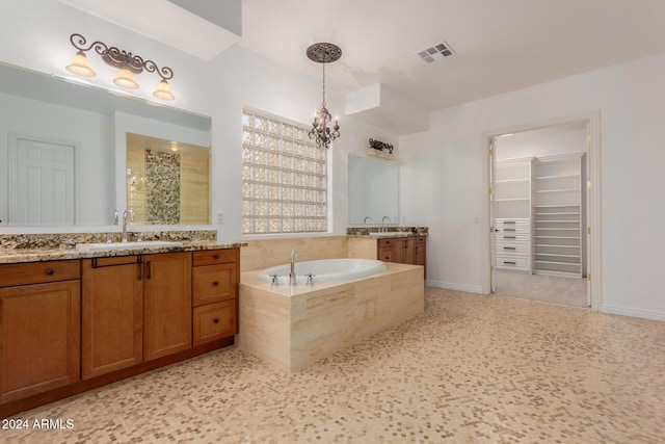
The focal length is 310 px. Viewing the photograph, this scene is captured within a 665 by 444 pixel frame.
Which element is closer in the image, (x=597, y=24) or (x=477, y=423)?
(x=477, y=423)

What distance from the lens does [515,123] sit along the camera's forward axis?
4195 millimetres

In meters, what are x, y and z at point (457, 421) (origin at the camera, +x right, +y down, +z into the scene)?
(0.64, 1.01, 1.58)

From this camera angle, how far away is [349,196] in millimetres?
4445

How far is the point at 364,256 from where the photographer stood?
4199mm

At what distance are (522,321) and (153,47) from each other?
4.25m

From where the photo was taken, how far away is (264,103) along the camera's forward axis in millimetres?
3389

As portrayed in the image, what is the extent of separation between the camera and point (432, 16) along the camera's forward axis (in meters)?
2.67

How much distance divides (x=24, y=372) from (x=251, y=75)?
116 inches

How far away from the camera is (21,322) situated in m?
1.58

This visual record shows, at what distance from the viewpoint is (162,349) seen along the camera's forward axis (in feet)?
6.91

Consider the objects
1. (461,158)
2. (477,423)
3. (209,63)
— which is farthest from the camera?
(461,158)

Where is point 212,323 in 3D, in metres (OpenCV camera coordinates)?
(-0.92, 0.78, 2.38)

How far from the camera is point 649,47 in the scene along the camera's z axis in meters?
3.16

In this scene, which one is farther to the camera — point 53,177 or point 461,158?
point 461,158

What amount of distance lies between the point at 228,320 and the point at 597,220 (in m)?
4.13

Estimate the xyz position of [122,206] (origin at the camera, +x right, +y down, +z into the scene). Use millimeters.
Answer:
(-1610, -119, 2379)

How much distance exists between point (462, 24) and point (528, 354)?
111 inches

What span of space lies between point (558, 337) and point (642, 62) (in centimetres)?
312

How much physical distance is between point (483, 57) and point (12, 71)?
3.99 meters

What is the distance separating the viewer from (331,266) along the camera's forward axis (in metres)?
3.75

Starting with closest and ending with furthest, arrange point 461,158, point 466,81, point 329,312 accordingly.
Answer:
1. point 329,312
2. point 466,81
3. point 461,158

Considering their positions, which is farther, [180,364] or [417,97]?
[417,97]
